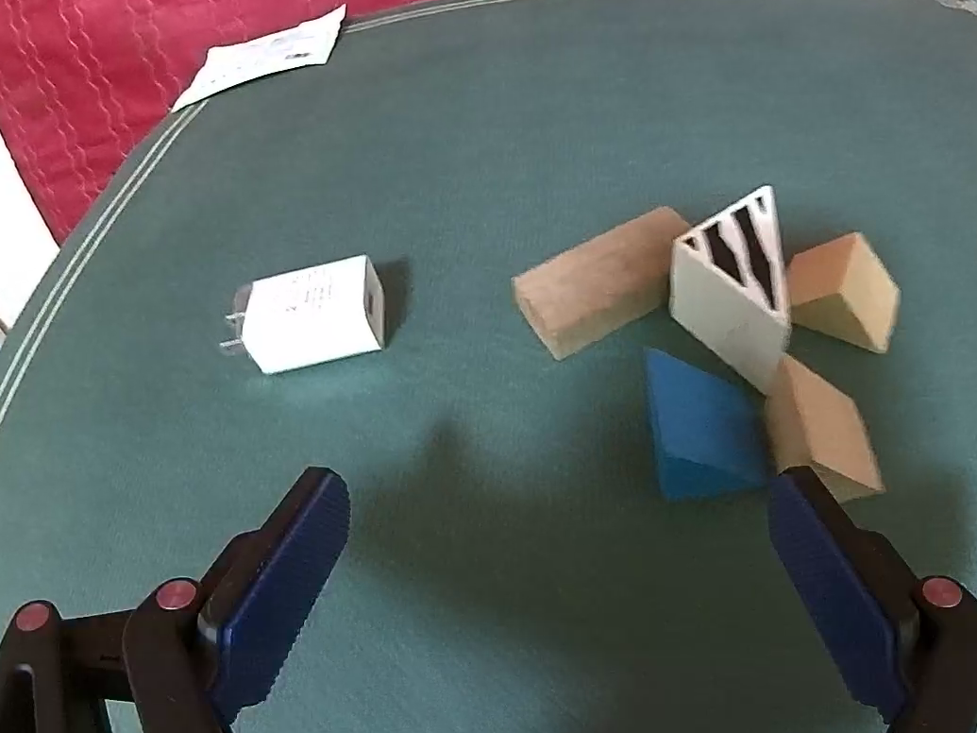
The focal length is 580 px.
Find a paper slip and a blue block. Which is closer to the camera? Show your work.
Paper slip: at (304, 44), depth ≈ 40.3 cm
Blue block: at (708, 423), depth ≈ 13.0 cm
Compare the depths: 13.0 < 40.3
Closer to the camera: blue block
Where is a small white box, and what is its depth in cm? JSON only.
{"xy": [325, 313], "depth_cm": 16.8}
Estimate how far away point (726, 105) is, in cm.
26.6
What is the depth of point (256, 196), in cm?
26.3
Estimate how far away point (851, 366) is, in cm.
15.8
